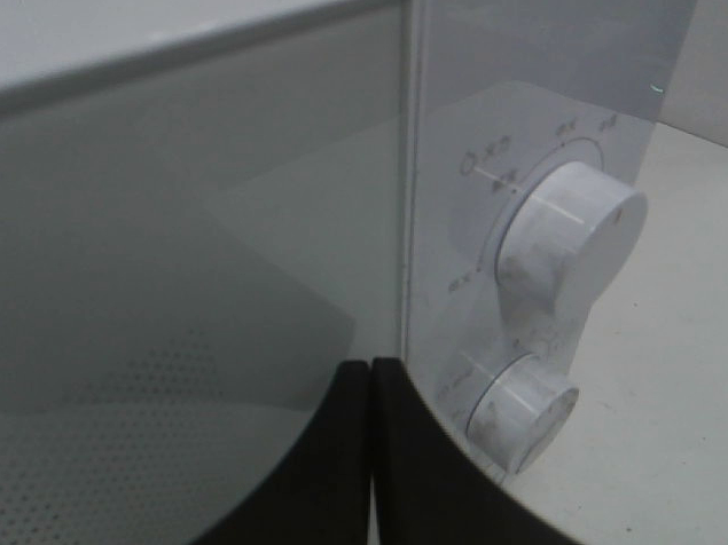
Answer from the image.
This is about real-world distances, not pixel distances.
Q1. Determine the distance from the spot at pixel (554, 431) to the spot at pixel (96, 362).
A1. 16.6 centimetres.

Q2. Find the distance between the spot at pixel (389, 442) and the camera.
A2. 8.6 centimetres.

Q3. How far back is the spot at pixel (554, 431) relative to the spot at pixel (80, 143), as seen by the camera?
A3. 13.6 centimetres.

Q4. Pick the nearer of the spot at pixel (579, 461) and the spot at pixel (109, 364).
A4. The spot at pixel (109, 364).

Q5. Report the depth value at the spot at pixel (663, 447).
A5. 32.2 centimetres.

